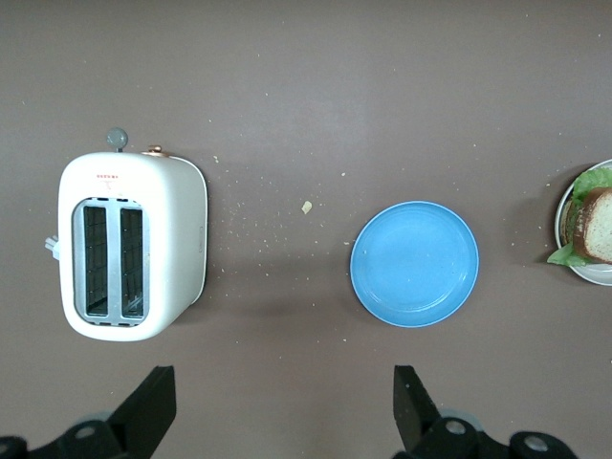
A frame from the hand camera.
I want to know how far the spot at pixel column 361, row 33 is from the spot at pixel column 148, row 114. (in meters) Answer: 0.338 m
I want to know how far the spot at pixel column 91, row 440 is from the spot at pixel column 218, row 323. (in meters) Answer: 0.517 m
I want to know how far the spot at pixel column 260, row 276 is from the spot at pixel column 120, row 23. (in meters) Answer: 0.427 m
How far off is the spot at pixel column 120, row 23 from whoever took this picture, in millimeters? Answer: 534 mm
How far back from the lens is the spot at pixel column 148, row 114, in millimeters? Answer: 553 mm
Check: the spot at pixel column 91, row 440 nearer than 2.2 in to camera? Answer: no
